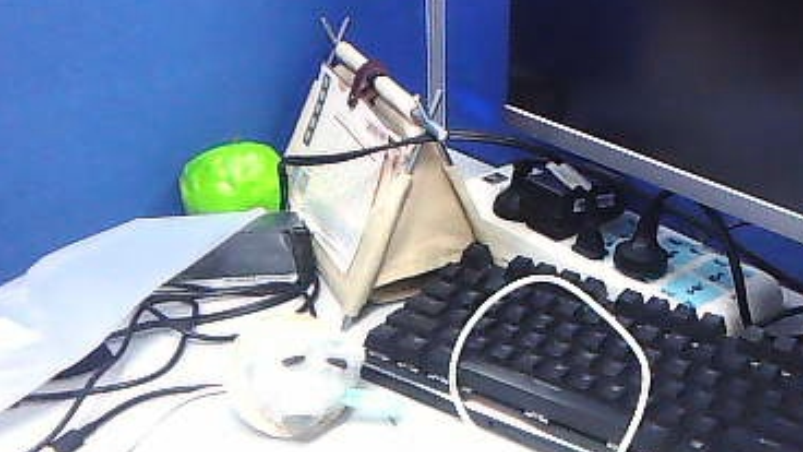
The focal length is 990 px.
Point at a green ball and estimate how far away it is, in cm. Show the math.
Position in the image: (225, 177)
Edges: (179, 180), (277, 174)
Size in the image = sqrt((277 - 179)^2 + (180 - 174)^2) = 98 px
True size ≈ 7.3 cm
Distance = focal length * true size / size in the image = 990 * 7.3 / 98 = 73.7 cm
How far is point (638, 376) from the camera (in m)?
0.586
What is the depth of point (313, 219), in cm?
75.2
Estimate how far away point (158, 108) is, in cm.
75.2
